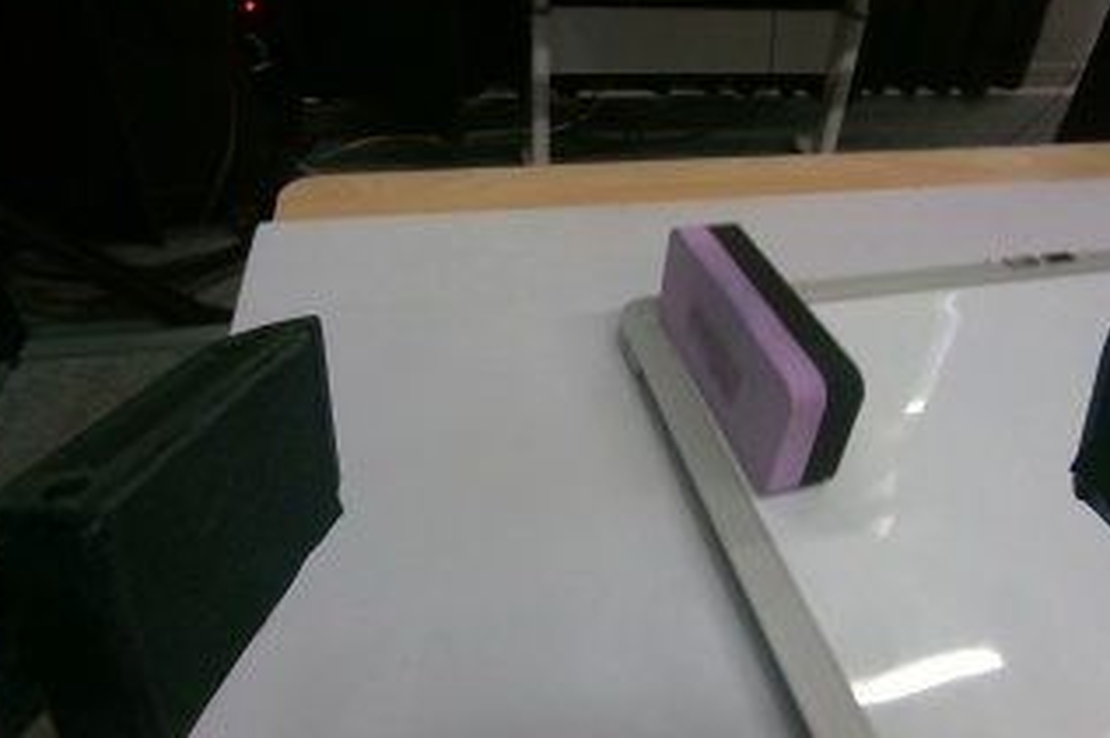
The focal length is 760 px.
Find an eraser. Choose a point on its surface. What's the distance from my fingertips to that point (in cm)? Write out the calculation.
Where the fingertips would meet: at (698, 369), depth ≈ 11.4 cm
Eraser: at (775, 375), depth ≈ 24.2 cm
Forward = object depth − fingertip depth = 24.2 − 11.4 = 12.8 cm
Right of the fingertips ≈ 3.5 cm
Down from the fingertips ≈ 1.1 cm
Distance = √(forward² + right² + down²) = √(12.8² + 3.5² + 1.1²) = 13.3 cm
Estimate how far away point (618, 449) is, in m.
0.289
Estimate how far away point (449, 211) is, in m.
0.468
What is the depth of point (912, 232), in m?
0.445
